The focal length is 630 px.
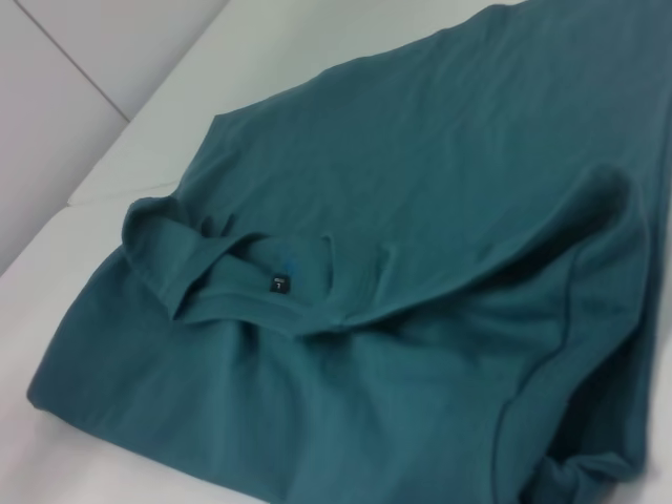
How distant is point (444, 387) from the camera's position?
1.012 ft

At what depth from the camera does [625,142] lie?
0.370 meters

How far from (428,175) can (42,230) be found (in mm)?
655

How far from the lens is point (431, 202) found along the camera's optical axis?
43.2 cm

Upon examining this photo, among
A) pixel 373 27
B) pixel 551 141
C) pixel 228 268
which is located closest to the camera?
pixel 551 141

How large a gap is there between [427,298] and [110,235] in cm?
50.5

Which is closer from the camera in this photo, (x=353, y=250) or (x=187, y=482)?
(x=187, y=482)

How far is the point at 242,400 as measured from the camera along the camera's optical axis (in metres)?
0.395

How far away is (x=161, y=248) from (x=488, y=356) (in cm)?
34.2

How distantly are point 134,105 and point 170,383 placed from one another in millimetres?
730

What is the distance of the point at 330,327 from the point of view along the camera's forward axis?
38.8 cm

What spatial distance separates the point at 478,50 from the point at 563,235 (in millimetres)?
274

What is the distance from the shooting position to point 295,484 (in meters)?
0.324

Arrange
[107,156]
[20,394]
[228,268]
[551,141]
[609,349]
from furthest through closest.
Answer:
[107,156], [20,394], [228,268], [551,141], [609,349]

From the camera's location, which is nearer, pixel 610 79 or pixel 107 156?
pixel 610 79

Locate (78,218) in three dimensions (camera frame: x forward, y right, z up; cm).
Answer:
(84.5, -34.7, 4.9)

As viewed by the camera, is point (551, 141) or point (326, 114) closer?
point (551, 141)

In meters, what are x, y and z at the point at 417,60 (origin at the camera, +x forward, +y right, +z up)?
(0.586, 0.069, 0.179)

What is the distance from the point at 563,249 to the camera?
0.316 meters

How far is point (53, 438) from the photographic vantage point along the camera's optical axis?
50.3 centimetres

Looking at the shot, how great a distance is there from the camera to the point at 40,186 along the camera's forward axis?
3.086 feet

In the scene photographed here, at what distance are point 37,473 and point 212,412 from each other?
7.07 inches

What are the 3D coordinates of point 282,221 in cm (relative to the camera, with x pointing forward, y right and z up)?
(52.3, -4.8, 2.9)
